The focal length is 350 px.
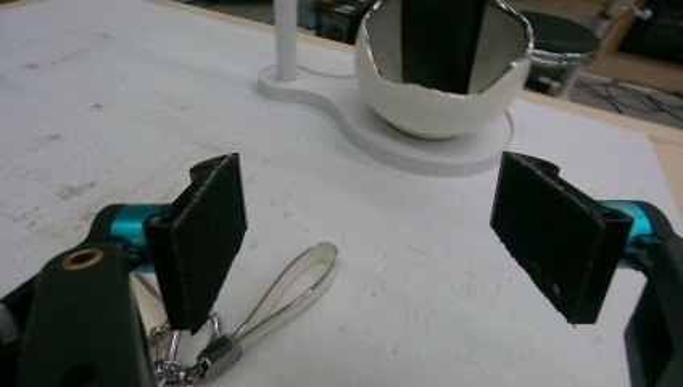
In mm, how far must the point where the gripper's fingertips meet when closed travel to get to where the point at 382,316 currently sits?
98

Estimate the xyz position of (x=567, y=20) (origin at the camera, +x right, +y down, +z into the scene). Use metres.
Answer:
(0.685, -0.523, 1.044)

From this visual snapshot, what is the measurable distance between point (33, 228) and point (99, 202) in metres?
0.037

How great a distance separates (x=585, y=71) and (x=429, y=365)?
249.5 centimetres

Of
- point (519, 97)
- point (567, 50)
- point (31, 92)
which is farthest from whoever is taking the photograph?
point (567, 50)

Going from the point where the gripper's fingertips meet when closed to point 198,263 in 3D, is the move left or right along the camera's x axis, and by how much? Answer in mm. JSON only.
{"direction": "left", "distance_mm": 43}

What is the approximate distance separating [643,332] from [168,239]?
0.097m

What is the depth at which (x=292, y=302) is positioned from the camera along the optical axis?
18.3 cm

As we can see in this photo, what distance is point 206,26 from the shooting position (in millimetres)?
477

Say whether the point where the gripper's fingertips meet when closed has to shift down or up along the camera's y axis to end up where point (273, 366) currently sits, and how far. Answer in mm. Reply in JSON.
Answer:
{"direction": "down", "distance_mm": 75}

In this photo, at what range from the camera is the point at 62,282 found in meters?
0.060

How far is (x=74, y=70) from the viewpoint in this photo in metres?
0.362

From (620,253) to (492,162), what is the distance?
0.737 ft

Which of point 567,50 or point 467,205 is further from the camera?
point 567,50

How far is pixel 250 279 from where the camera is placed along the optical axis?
0.656 ft

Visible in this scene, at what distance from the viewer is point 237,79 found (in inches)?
14.71

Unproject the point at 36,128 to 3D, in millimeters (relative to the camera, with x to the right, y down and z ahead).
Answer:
(-251, -54, 286)

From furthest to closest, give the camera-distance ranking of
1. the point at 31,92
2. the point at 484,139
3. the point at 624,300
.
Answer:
the point at 31,92 > the point at 484,139 > the point at 624,300

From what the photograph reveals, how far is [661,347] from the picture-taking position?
0.209 ft

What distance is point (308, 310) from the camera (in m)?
0.189

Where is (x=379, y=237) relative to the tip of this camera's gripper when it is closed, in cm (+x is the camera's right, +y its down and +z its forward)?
(1.6, 2.0, 11.7)

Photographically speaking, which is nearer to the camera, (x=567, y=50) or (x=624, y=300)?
(x=624, y=300)

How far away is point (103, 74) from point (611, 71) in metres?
2.537

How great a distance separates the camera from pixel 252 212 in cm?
23.7

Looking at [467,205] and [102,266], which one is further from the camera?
[467,205]

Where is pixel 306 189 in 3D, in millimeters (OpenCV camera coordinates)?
(-25, -3, 257)

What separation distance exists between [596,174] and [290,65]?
0.964 feet
